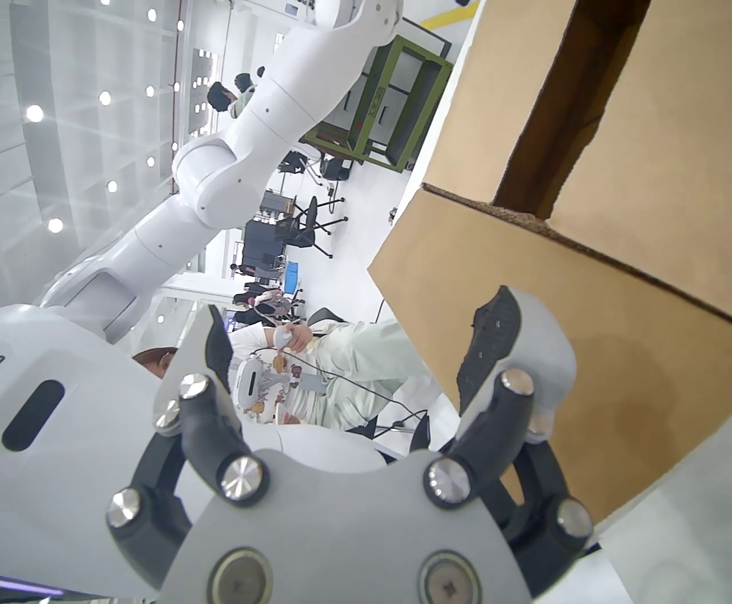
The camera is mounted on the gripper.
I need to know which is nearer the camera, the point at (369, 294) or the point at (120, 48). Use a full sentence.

Between the point at (369, 294) and the point at (120, 48), the one closer to the camera is the point at (369, 294).

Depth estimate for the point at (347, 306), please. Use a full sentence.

The depth of the point at (347, 306) is 2.61m.

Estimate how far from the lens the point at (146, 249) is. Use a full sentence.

As far as I can tell, the point at (146, 249) is 0.40m from the camera.

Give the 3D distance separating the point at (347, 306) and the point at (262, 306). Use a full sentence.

The Euclidean distance from the point at (347, 306) to the point at (262, 306) measures 1.81m.

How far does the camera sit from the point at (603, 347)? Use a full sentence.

The distance between the lens and the point at (603, 347) is 0.12m.

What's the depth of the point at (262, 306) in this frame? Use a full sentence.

The z-distance from the camera to the point at (262, 306) is 3.91m.

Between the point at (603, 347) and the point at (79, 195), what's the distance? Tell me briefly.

Straight-line distance, the point at (603, 347) to the point at (79, 195): 5.78m.

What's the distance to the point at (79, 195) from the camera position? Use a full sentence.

Looking through the camera, the point at (79, 195) is about 3.78m away.

